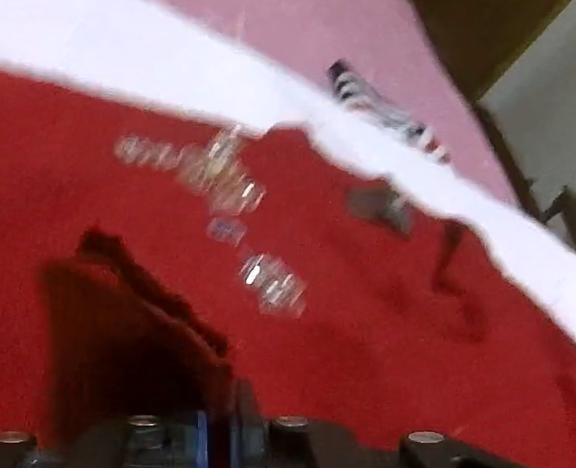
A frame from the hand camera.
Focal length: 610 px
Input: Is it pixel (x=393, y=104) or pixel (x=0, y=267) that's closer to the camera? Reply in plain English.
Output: Between pixel (x=0, y=267) and pixel (x=393, y=104), the nearer to the camera turns out to be pixel (x=0, y=267).
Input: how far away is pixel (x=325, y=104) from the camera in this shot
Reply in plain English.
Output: The picture puts pixel (x=325, y=104) at a depth of 0.377m.
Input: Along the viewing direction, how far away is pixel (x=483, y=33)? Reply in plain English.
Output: Measured from the camera, pixel (x=483, y=33) is 3.239m away.
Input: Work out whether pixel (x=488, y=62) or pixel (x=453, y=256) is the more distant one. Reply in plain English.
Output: In terms of distance to the camera, between pixel (x=488, y=62) and pixel (x=453, y=256) the larger belongs to pixel (x=488, y=62).
